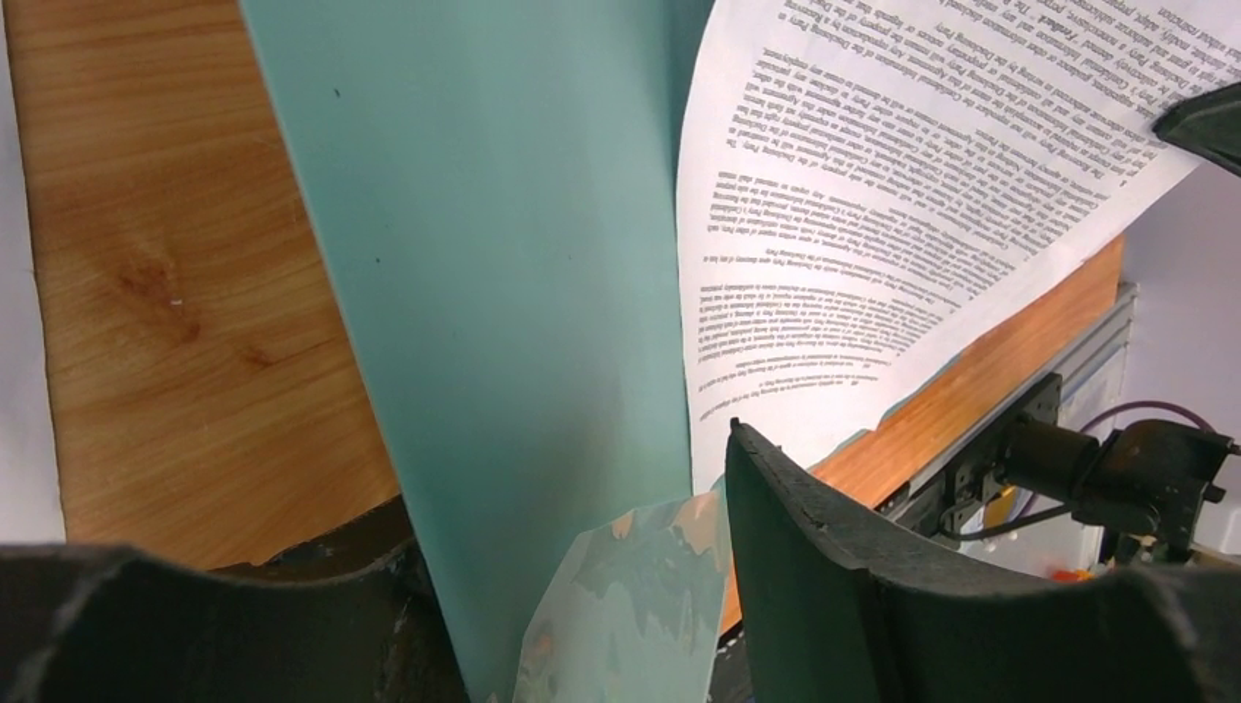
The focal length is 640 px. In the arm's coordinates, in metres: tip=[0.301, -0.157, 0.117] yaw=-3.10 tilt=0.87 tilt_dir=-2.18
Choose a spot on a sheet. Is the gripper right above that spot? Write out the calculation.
Sheet: pixel (32, 520)
Going straight down, the gripper lands at: (454, 344)
Offset right in the picture ≈ -0.123 m
Offset up in the picture ≈ -0.035 m
Picture right, in the arm's axes = (cos(yaw), sin(yaw)) = (cos(-3.10), sin(-3.10)) = (-0.999, -0.042)
Picture up, in the arm's axes = (-sin(yaw), cos(yaw)) = (0.042, -0.999)
Move = offset right × picture right + offset up × picture up = -0.123 × (-0.999, -0.042) + (-0.035) × (0.042, -0.999) = (0.121, 0.040) m
New position = tip + move = (0.301, -0.157) + (0.121, 0.040) = (0.422, -0.117) m
Distance to move = √(0.121² + 0.040²) = 0.127 m
Lined up (within 0.02 m)? 0.127 ≥ 0.02, so no
